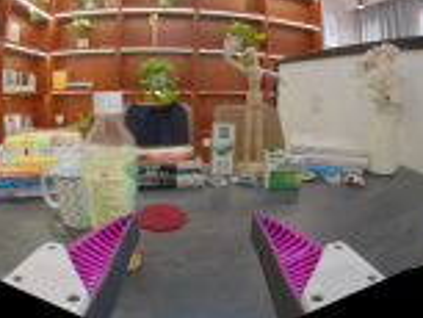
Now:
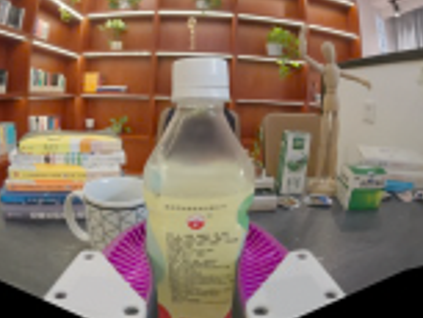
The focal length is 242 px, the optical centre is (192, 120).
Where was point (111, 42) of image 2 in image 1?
[78, 40]
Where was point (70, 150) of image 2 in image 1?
[42, 144]
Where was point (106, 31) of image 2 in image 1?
[73, 30]
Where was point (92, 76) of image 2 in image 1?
[60, 73]
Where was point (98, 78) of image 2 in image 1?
[65, 76]
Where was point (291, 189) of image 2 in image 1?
[221, 170]
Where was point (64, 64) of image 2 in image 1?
[34, 64]
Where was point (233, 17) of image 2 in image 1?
[194, 13]
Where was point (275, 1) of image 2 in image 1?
out of view
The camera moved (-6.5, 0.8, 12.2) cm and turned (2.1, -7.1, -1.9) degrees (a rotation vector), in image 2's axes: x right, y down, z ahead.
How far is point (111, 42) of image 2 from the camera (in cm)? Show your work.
In image 1: (78, 40)
Lens distortion: too large to triangulate
Depth: about 235.4 cm
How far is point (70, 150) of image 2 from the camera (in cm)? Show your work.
In image 1: (42, 144)
Lens distortion: too large to triangulate
Depth: about 39.6 cm
